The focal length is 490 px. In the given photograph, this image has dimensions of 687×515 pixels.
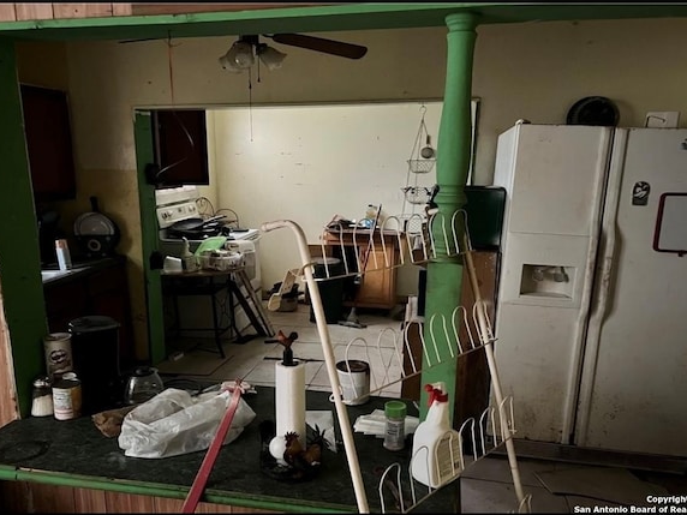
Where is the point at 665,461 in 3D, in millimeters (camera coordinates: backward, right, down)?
(-2683, 1739, 1102)

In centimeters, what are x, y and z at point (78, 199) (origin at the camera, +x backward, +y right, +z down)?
(-370, -203, -44)

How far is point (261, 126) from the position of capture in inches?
225

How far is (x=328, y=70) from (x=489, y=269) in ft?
5.30

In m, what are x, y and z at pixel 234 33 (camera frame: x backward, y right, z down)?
(-1.51, -0.34, -0.70)

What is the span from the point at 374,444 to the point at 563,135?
1817mm

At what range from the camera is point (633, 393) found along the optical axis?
2625 mm

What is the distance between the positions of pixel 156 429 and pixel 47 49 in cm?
326

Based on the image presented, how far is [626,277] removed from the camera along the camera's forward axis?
8.31ft

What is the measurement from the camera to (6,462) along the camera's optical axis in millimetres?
1380

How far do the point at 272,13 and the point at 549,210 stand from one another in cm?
178

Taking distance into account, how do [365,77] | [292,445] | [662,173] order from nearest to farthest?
[292,445]
[662,173]
[365,77]

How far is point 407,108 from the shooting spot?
5328 millimetres

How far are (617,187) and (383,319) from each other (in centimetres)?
311

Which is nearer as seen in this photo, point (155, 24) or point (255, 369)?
point (155, 24)

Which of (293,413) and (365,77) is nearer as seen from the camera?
(293,413)

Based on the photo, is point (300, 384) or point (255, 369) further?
point (255, 369)

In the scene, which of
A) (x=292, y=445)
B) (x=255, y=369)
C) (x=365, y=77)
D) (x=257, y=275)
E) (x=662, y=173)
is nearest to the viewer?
(x=292, y=445)

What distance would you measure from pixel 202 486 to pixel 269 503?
7.3 inches

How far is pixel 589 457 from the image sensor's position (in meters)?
2.74

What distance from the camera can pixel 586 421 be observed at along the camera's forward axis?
270cm

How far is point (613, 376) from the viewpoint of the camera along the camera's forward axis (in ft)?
8.62

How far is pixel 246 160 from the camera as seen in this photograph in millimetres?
5852
